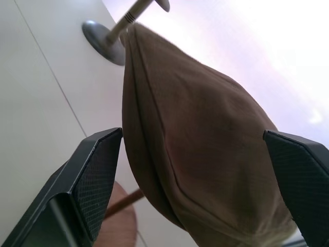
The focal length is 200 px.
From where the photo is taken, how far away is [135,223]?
0.318 m

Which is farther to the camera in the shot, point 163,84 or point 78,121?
point 78,121

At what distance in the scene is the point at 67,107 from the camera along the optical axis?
1.155 ft

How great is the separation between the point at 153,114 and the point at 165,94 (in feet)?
0.047

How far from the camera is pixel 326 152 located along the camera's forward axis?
0.071 m

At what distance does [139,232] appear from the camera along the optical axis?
0.324m

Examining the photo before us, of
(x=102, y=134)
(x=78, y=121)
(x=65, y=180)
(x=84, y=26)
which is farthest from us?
(x=84, y=26)

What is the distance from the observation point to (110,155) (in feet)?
0.281

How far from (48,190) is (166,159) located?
5.1cm

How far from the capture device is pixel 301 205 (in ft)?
0.250

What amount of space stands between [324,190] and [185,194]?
0.177 feet

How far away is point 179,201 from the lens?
9.4cm

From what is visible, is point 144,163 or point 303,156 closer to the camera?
point 303,156

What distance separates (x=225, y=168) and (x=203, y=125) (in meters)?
0.027

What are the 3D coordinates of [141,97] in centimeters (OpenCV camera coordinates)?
(-1.0, -1.3, 9.9)

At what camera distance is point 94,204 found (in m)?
0.070

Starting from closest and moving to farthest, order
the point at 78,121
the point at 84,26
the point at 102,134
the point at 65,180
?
the point at 65,180 → the point at 102,134 → the point at 78,121 → the point at 84,26

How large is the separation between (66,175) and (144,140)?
0.043 meters

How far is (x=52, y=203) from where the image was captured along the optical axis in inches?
2.19

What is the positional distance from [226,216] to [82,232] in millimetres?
70

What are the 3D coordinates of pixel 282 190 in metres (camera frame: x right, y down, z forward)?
(0.054, 0.030, 0.089)

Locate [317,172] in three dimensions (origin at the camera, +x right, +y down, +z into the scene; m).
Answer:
(0.052, 0.017, 0.067)

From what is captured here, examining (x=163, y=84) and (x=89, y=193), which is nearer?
(x=89, y=193)
